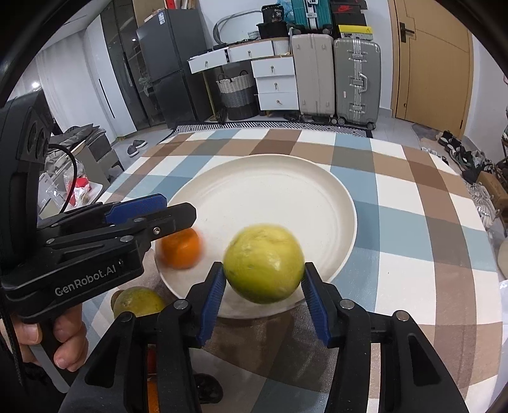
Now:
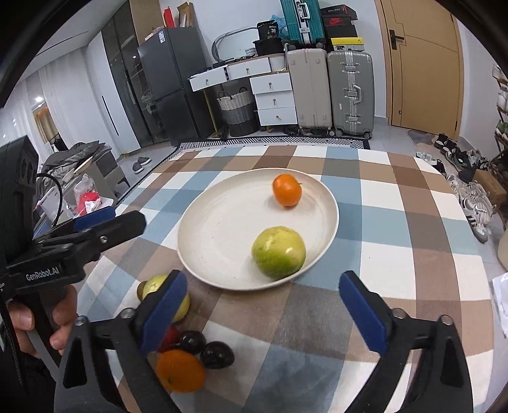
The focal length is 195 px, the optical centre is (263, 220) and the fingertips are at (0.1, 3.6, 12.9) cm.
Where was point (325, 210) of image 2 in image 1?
[338, 207]
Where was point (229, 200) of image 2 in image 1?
[223, 190]
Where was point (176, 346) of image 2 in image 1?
[155, 376]
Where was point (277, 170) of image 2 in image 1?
[280, 157]
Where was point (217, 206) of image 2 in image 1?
[209, 197]
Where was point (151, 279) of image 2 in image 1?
[123, 294]
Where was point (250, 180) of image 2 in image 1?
[248, 167]
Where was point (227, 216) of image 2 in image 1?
[218, 210]
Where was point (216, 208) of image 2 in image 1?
[207, 199]
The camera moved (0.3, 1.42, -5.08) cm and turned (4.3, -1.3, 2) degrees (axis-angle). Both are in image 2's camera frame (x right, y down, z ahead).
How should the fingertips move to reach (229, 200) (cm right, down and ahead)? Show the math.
Same point in image 1: (223, 190)
Lens distortion: small
Without the rotation = (223, 190) rotated by (-4.3, 1.3, -2) degrees = (227, 206)
Disparity in y = 206 - 200 = 6 px, too small to triangulate
Estimated depth ≈ 31.7 cm
Right of the camera = (x - centre x) * depth / focal length = (229 - 263) * 31.7 / 195 = -5.5 cm
Down from the camera = (y - centre y) * depth / focal length = (200 - 220) * 31.7 / 195 = -3.3 cm
From the fingertips = (right, down, depth) - fingertips = (-5.5, -3.3, 31.7) - (0.1, 3.6, 12.9) = (-5.6, -6.9, 18.8) cm
Between the fingers? no
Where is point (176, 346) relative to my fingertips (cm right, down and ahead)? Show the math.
Same point in image 1: (155, 376)
Lens distortion: too large to triangulate
Estimated depth ≈ 14.7 cm
Right of the camera ≈ -8.5 cm
Down from the camera ≈ 12.3 cm
From the fingertips = (right, down, depth) - fingertips = (-8.5, 12.3, 14.7) - (0.1, 3.6, 12.9) = (-8.6, 8.7, 1.8) cm
Between the fingers? no
